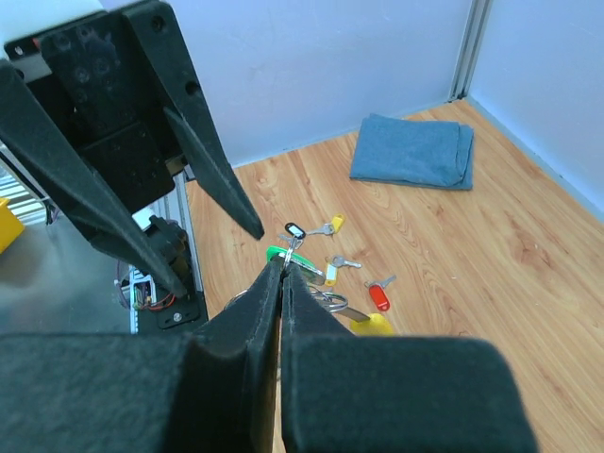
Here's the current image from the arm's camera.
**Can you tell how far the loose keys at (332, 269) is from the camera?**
Looks like 64.5 cm.

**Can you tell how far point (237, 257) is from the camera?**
Looks like 68.8 cm.

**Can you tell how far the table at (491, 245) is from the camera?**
Looks like 64.3 cm.

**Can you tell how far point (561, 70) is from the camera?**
Looks like 66.7 cm.

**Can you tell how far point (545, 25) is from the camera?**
Looks like 66.8 cm.

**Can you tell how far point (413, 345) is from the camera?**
Looks like 3.3 cm.

